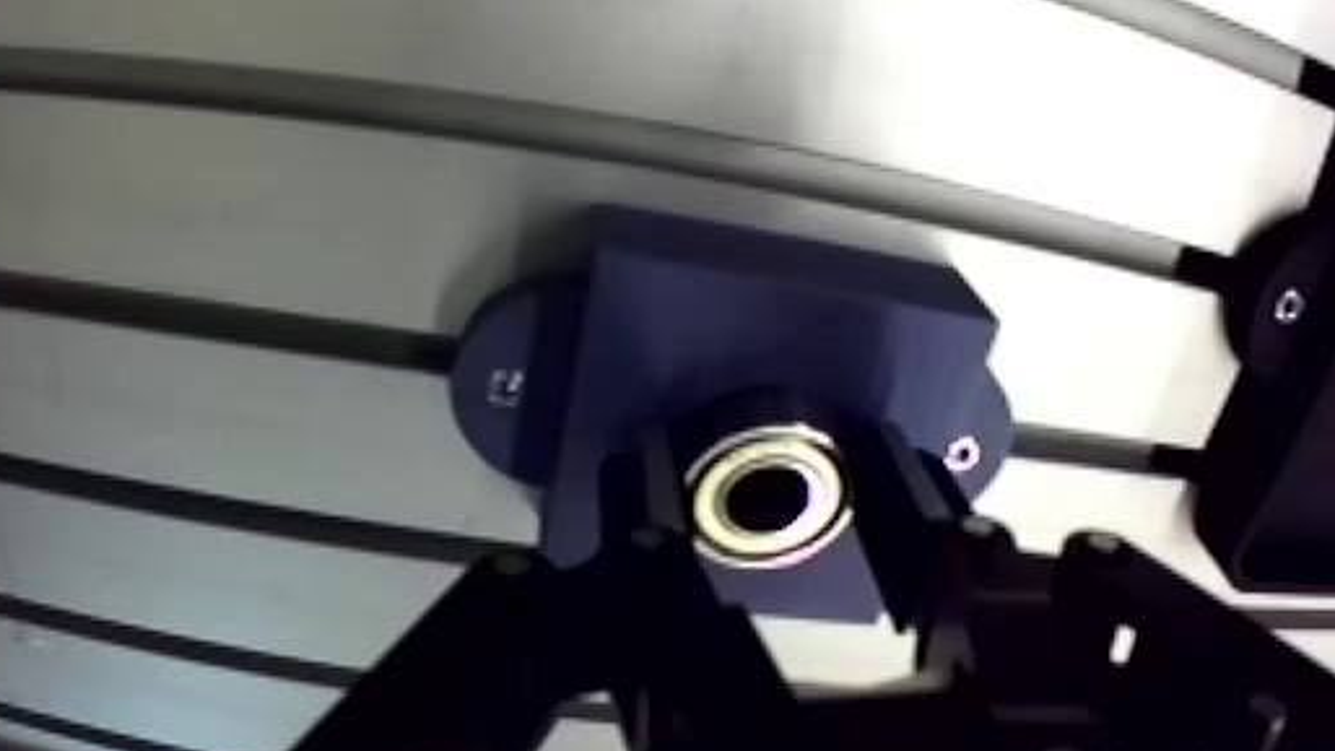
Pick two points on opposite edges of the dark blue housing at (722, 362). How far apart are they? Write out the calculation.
Real size: about 10.6 cm
Endpoints: (453, 406), (994, 318)
Apparent size = sqrt((994 - 453)^2 + (406 - 318)^2) = 548 px
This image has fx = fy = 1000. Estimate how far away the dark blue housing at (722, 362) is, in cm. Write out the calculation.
Distance from the camera = focal length * real size / apparent size = 1000 * 10.6 / 548 = 19.3 cm
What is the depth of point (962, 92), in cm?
17.5
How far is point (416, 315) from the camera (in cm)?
19.7
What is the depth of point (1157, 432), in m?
0.213
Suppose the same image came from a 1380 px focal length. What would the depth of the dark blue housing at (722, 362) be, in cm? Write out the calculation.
Distance from the camera = focal length * real size / apparent size = 1380 * 10.6 / 548 = 26.7 cm
